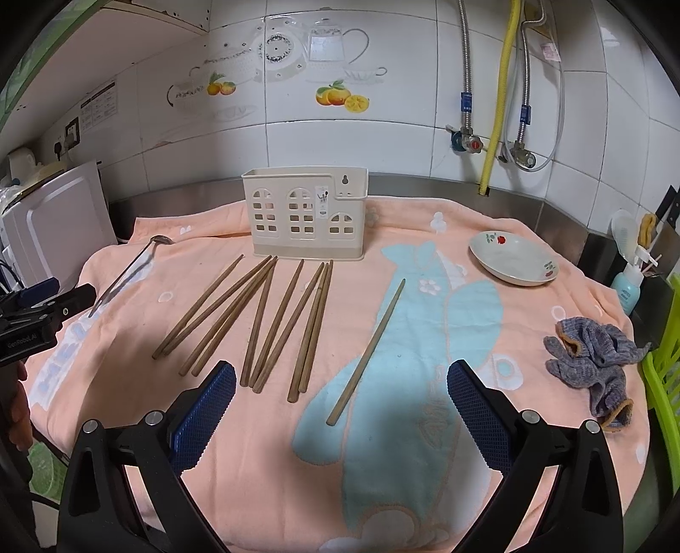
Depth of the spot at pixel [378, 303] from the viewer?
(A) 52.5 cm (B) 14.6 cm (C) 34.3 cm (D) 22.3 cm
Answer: C
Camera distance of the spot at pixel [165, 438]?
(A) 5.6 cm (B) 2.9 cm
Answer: A
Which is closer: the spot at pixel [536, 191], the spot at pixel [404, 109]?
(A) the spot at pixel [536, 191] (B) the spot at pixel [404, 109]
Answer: B
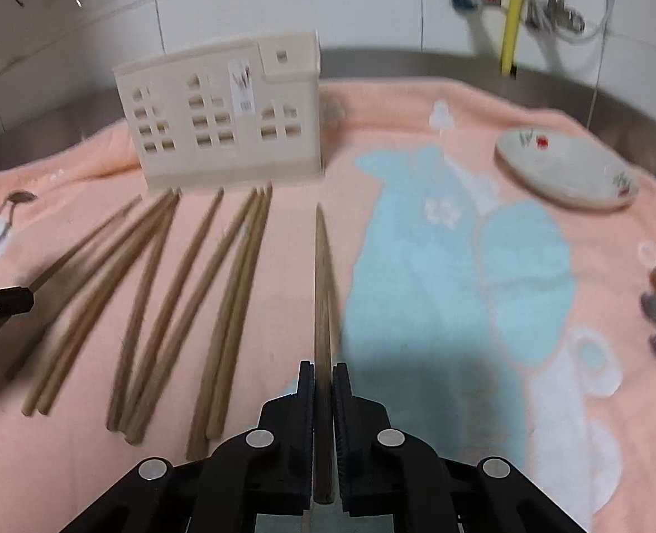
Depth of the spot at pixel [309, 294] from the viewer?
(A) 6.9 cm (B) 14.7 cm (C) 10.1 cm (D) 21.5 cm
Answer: D
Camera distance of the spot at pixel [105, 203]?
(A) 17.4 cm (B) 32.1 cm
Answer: B
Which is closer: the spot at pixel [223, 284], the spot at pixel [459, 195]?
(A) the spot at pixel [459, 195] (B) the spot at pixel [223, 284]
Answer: B
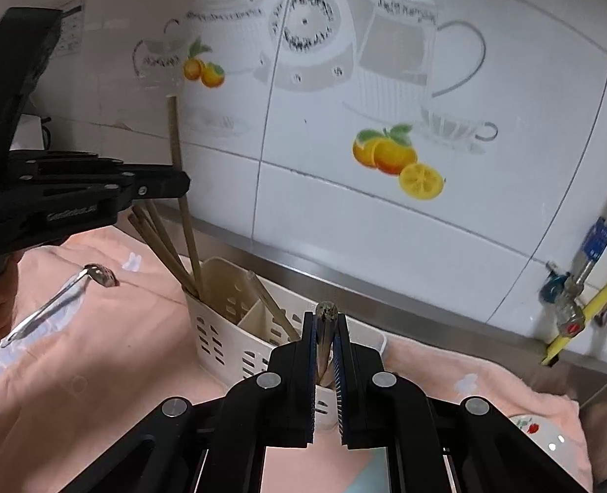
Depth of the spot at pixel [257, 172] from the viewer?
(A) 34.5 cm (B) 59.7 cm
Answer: A
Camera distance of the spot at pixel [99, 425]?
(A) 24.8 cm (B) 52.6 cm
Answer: A
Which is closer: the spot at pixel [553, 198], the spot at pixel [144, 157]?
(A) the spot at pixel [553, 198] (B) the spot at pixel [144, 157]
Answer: A
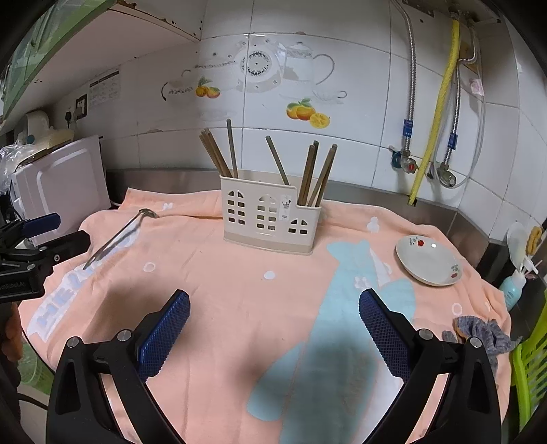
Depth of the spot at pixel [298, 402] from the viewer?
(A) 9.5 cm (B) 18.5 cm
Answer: B
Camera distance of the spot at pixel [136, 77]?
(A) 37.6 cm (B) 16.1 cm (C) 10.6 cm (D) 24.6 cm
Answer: A
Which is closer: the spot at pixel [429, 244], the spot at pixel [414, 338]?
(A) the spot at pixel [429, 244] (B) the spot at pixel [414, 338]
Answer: B
